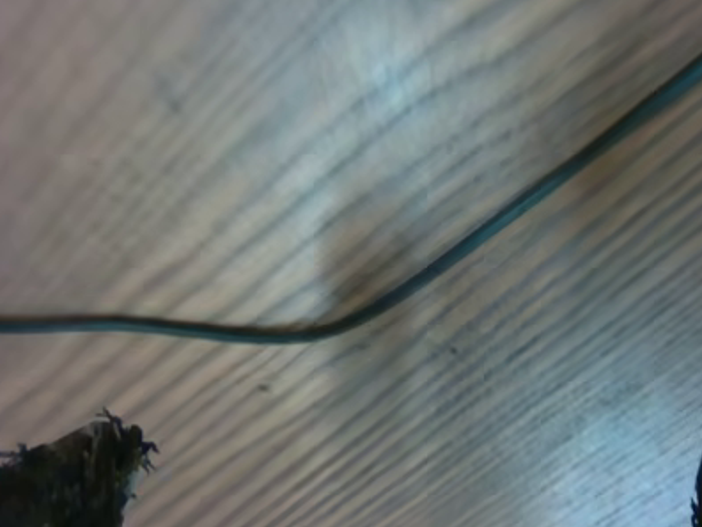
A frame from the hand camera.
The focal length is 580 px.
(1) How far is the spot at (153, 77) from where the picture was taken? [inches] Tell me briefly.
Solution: Depth: 6.6 in.
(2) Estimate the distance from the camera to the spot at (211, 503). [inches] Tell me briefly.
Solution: Roughly 7.8 in from the viewpoint.
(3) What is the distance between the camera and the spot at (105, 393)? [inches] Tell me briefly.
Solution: Its depth is about 7.8 in.
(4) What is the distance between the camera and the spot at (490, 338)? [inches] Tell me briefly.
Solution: Somewhere near 6.3 in.
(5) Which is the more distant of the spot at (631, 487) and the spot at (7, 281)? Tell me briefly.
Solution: Looks like the spot at (7, 281).
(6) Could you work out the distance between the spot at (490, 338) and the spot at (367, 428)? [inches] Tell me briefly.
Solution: Looks like 1.9 in.
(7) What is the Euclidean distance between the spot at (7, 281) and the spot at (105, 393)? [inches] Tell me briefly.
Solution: 1.8 in
